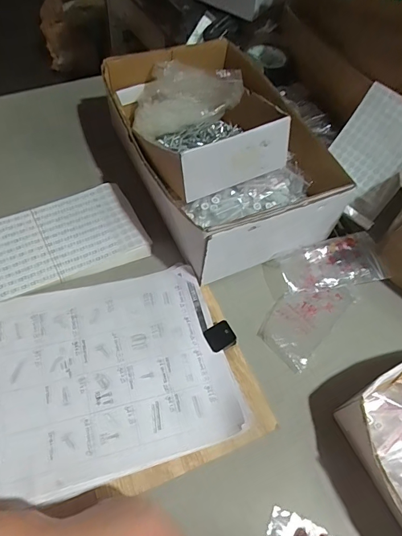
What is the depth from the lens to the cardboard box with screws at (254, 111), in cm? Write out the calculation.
Edge pixels: (153, 50), (265, 261)
Actual span across the line of sight ≈ 31.5 cm
Span in pixels = sqrt((265 - 153)^2 + (261 - 50)^2) = 239 px
Focal length ≈ 400 px
Depth = focal length * actual span / span in pixels = 400 * 31.5 / 239 = 52.7 cm
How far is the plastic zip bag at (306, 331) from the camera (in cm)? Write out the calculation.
Edge pixels: (347, 287), (289, 368)
Actual span across the line of sight ≈ 12.1 cm
Span in pixels = sqrt((347 - 289)^2 + (368 - 287)^2) = 100 px
Depth = focal length * actual span / span in pixels = 400 * 12.1 / 100 = 48.4 cm
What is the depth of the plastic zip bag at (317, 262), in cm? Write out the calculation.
Edge pixels: (264, 277), (377, 255)
Actual span across the line of sight ≈ 14.8 cm
Span in pixels = sqrt((377 - 264)^2 + (277 - 255)^2) = 115 px
Depth = focal length * actual span / span in pixels = 400 * 14.8 / 115 = 51.5 cm
